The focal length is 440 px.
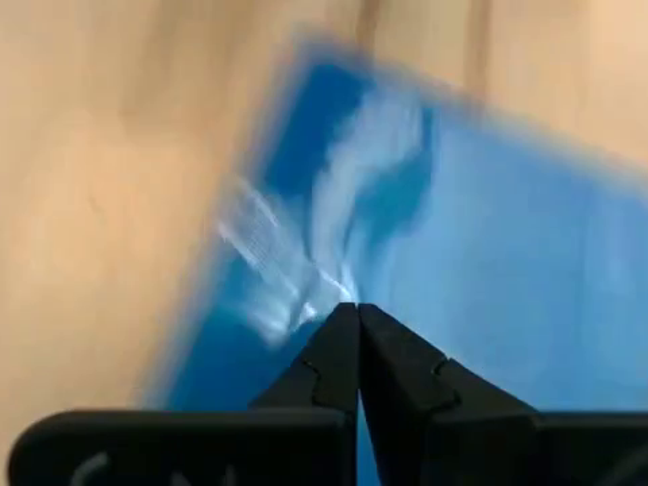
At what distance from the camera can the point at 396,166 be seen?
0.521 ft

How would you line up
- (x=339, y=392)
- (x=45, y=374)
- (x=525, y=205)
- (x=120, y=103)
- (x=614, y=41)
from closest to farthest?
(x=339, y=392) → (x=45, y=374) → (x=120, y=103) → (x=525, y=205) → (x=614, y=41)

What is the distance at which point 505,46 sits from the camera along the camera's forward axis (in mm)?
188

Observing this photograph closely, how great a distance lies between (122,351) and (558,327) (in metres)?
0.141

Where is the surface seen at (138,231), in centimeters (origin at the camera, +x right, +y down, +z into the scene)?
(-5.7, -0.3, 13.2)

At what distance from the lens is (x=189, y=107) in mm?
148

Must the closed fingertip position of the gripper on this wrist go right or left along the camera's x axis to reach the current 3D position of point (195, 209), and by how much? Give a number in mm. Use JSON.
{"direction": "left", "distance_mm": 49}

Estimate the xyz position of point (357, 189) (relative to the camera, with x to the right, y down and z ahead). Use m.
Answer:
(0.011, -0.018, 0.152)

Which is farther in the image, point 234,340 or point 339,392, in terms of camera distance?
point 234,340

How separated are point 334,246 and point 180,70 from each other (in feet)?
0.265

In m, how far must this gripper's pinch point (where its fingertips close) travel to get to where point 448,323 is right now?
0.049

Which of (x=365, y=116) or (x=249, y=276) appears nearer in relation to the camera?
(x=249, y=276)

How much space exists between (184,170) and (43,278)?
5.2cm

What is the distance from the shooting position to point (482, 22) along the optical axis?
18.8 cm

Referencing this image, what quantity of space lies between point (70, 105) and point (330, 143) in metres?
0.086

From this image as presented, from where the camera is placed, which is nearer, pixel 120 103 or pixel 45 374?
pixel 45 374

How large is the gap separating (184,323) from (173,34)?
3.99 inches

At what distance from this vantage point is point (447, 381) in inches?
2.62

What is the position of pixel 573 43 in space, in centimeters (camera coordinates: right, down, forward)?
(11.1, -8.9, 19.7)

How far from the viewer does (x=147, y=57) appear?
149mm

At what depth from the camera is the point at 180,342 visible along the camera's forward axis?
12.5 centimetres

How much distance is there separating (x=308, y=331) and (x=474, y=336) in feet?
0.182

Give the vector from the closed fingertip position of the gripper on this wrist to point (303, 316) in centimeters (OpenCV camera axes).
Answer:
(-1.4, 0.3, 2.6)

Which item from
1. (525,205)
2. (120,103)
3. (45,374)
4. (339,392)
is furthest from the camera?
(525,205)

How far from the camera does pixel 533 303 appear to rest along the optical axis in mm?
154

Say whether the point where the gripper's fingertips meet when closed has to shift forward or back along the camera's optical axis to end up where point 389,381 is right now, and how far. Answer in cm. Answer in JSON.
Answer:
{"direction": "back", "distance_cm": 3.4}

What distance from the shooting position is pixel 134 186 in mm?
136
